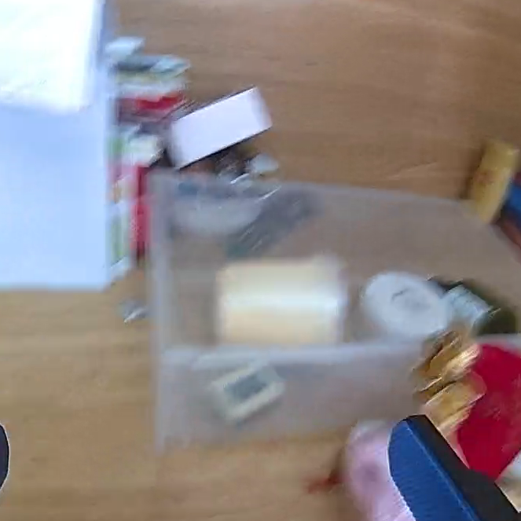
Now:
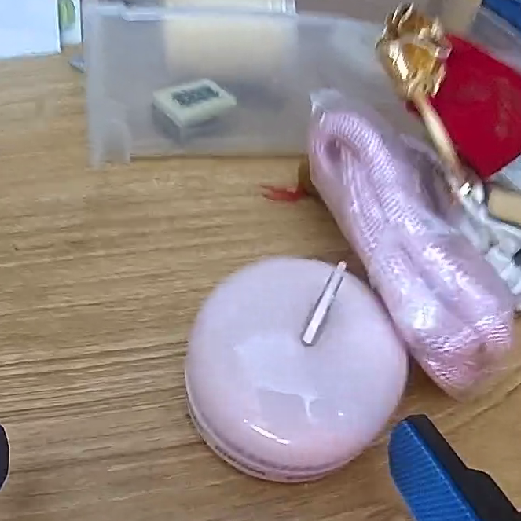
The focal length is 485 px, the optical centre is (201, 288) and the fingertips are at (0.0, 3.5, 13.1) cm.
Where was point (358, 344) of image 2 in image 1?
out of view
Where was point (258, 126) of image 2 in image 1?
[300, 410]
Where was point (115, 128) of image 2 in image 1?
[178, 426]
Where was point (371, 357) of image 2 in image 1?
out of view
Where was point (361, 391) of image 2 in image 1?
out of view
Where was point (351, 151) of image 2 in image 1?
[381, 478]
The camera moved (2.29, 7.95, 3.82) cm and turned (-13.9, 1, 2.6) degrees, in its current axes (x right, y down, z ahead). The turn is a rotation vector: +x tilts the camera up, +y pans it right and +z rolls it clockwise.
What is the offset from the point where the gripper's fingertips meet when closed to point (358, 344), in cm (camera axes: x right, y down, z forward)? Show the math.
Same point in image 1: out of view, so can't triangulate
Depth by eye ≈ 11.8 cm
Right of the camera ≈ 4.0 cm
Down from the camera ≈ 1.4 cm
From the fingertips = (right, down, depth) - fingertips = (4.0, 1.4, 11.8) - (0.0, 3.5, 13.1) = (4.0, -2.1, -1.3) cm
If I closed now, would that point be between the fingertips? no
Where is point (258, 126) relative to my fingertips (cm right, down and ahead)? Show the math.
Same point in image 1: (300, 410)
Lens distortion: too large to triangulate
Depth by eye ≈ 21.0 cm
Right of the camera ≈ 2.6 cm
Down from the camera ≈ -7.3 cm
From the fingertips = (right, down, depth) - fingertips = (2.6, -7.3, 21.0) - (0.0, 3.5, 13.1) = (2.6, -10.8, 7.9) cm
If I closed now, would that point be between the fingertips? no
